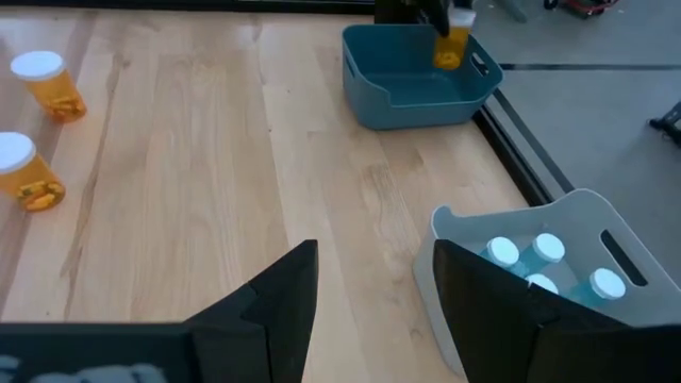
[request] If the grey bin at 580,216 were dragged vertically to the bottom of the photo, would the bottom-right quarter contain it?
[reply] yes
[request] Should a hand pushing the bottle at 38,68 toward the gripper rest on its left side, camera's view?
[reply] yes
